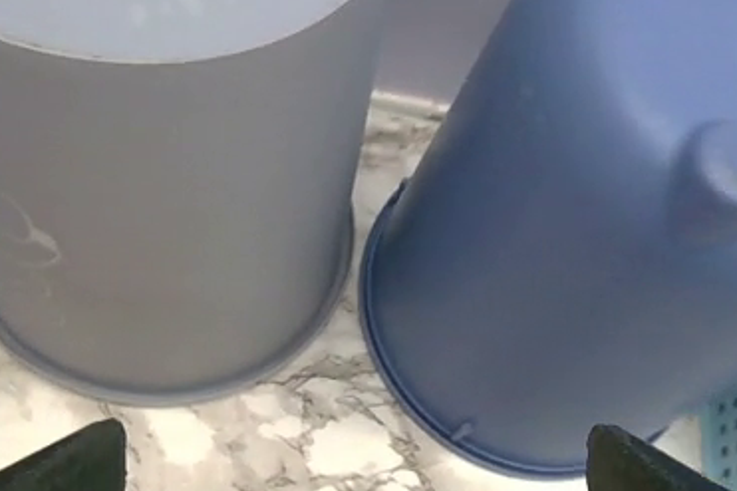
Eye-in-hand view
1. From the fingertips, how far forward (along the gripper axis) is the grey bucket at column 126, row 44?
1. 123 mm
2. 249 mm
1. 123 mm
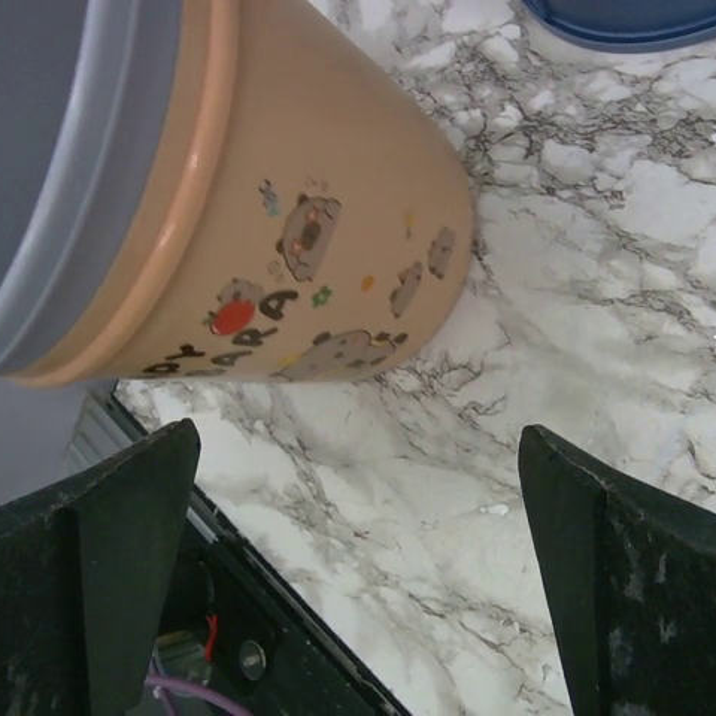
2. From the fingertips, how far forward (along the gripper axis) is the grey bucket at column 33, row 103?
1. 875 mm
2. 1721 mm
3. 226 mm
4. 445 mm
3. 226 mm
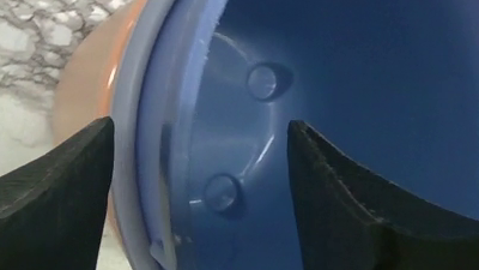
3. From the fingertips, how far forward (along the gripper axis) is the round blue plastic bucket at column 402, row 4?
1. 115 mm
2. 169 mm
1. 115 mm
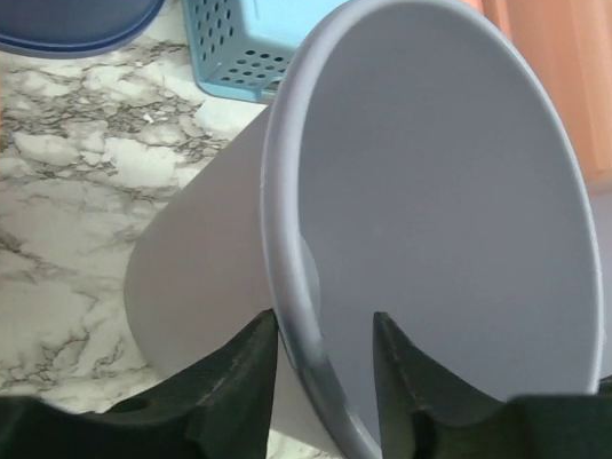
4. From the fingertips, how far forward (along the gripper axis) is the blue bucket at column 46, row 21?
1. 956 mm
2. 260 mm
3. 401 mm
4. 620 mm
2. 260 mm
